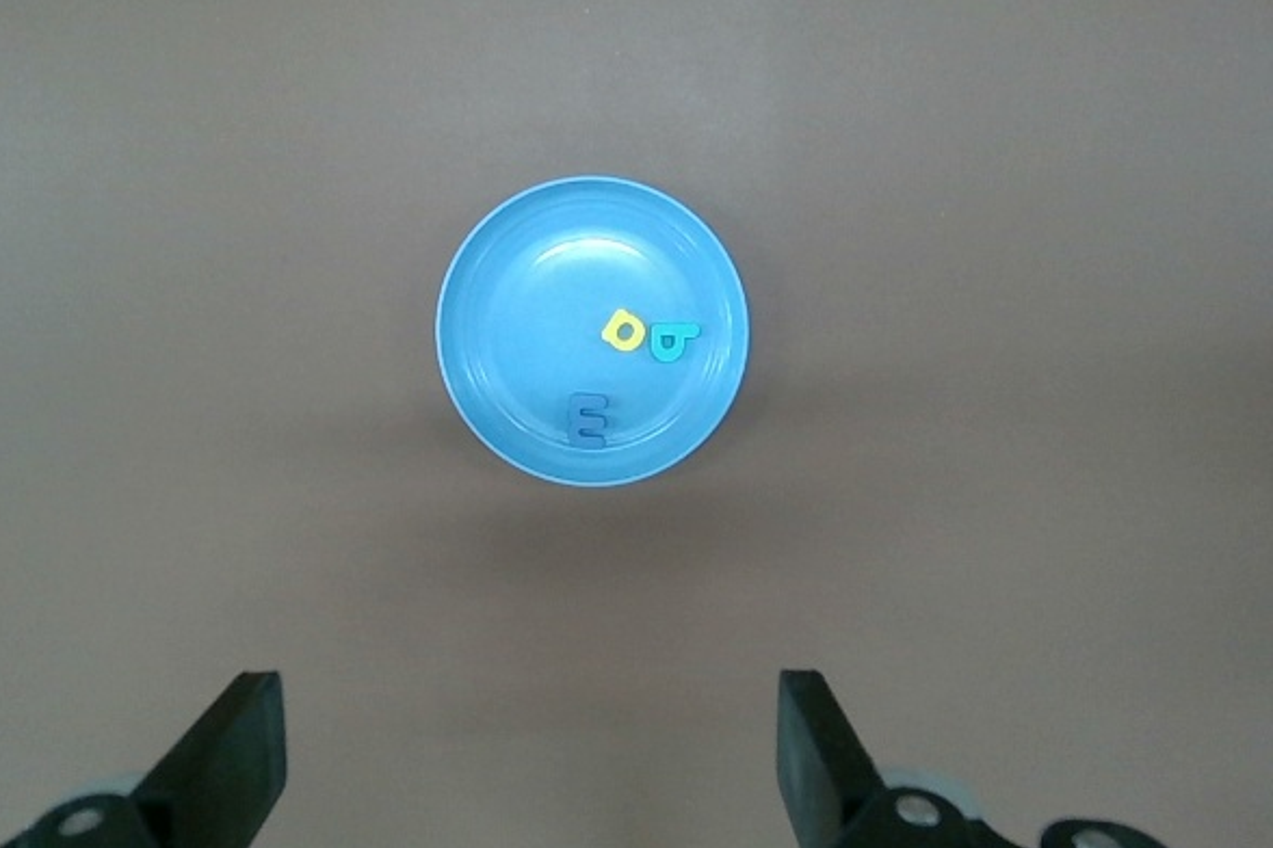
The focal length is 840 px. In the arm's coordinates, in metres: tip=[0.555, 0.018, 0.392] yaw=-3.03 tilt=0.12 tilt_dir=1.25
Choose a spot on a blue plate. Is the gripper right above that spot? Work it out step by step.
Blue plate: pixel (592, 314)
Where the gripper would land: (600, 351)
Gap right in the image ≈ -0.005 m
Gap up in the image ≈ 0.024 m
Image right, in the arm's axes = (cos(yaw), sin(yaw)) = (cos(-3.03), sin(-3.03)) = (-0.994, -0.111)
Image up, in the arm's axes = (-sin(yaw), cos(yaw)) = (0.111, -0.994)
Move = gap right * image right + gap up * image up = -0.005 * (-0.994, -0.111) + 0.024 * (0.111, -0.994) = (0.008, -0.023) m
New position = tip + move = (0.555, 0.018) + (0.008, -0.023) = (0.563, -0.005) m
Length of the move = sqrt(0.008^2 + (-0.023)^2) = 0.024 m
Lined up (within 0.02 m)? 0.024 >= 0.02, so no
